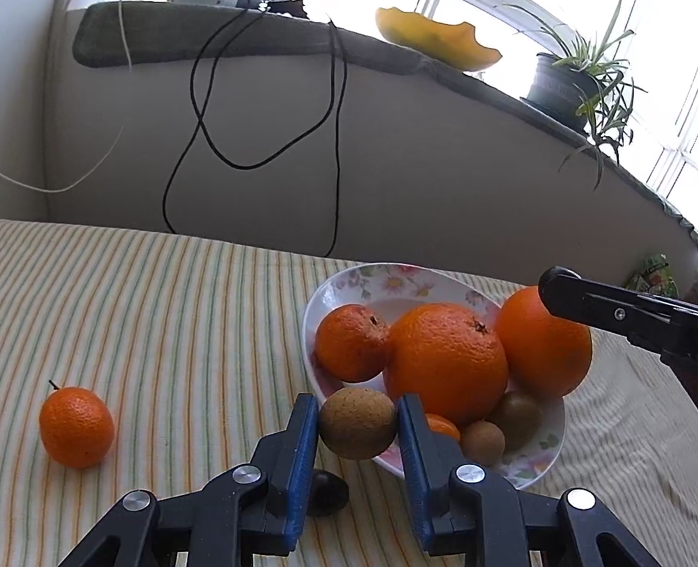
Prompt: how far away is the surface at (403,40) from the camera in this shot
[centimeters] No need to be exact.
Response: Its depth is about 41 centimeters.

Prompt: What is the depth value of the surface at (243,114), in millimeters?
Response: That's 379 millimeters.

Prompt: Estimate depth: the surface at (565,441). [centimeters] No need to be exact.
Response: It's roughly 21 centimeters from the lens.

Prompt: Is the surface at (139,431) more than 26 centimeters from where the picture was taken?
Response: No

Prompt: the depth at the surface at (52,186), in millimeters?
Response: 359 millimeters from the camera.

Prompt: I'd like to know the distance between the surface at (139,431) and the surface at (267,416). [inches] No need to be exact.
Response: It's about 3 inches.

